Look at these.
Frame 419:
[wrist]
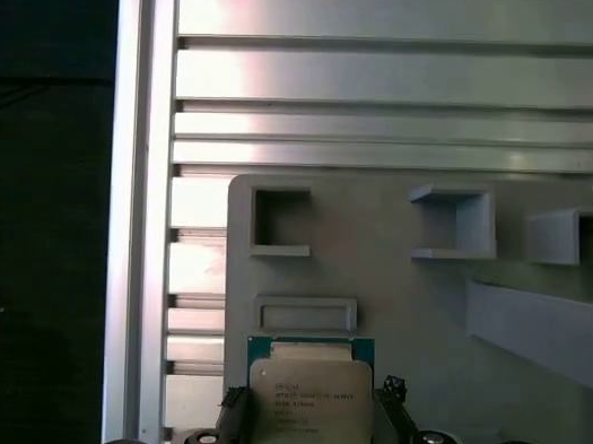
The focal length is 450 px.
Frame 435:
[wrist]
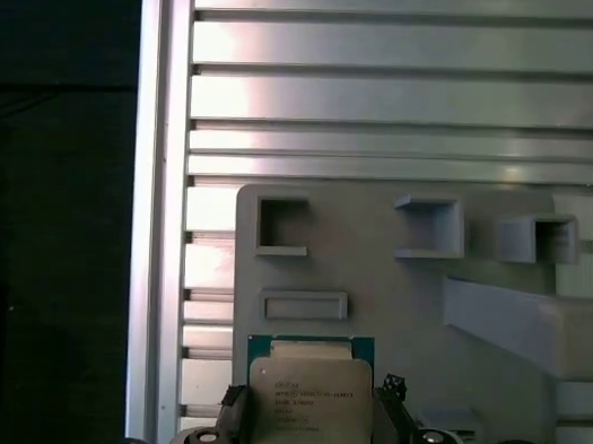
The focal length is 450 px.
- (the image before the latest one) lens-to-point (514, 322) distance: 212mm
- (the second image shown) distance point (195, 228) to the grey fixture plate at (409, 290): 153mm
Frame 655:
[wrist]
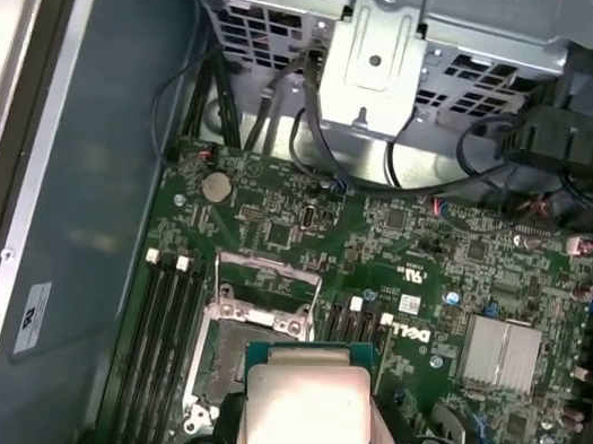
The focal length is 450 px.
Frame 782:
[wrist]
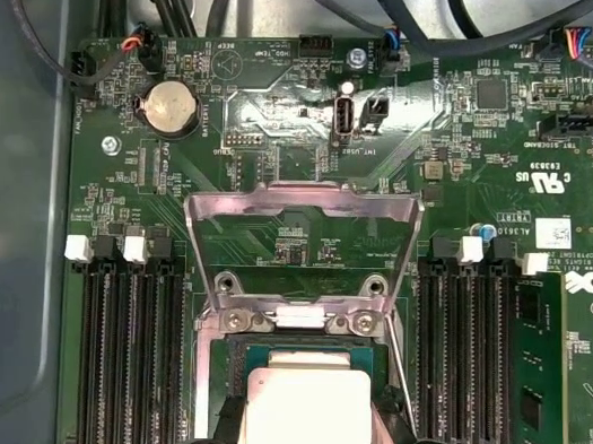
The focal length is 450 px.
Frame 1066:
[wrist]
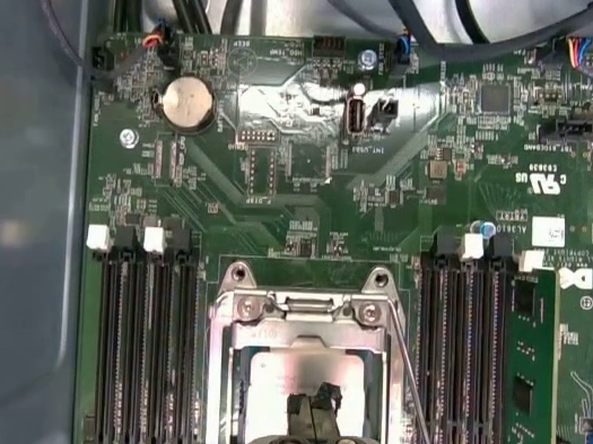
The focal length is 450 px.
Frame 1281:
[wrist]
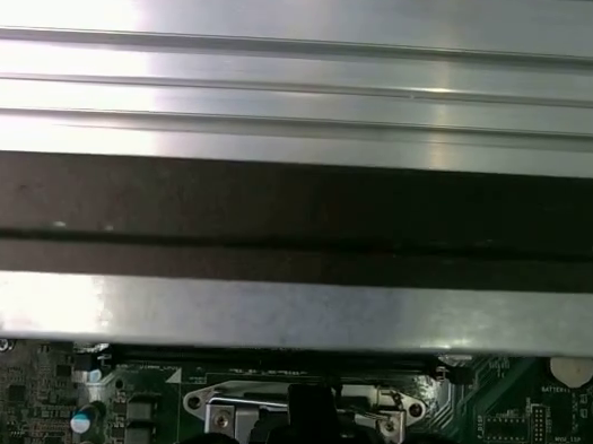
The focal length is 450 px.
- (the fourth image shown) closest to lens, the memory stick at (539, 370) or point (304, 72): the memory stick at (539, 370)
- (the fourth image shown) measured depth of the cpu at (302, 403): 151mm
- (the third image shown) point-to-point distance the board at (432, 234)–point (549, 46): 129mm
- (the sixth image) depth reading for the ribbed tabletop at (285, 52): 222mm
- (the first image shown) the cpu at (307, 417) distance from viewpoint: 153mm
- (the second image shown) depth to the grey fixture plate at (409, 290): 304mm
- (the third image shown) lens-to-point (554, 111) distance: 234mm
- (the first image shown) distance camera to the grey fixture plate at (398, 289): 264mm
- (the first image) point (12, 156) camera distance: 1108mm
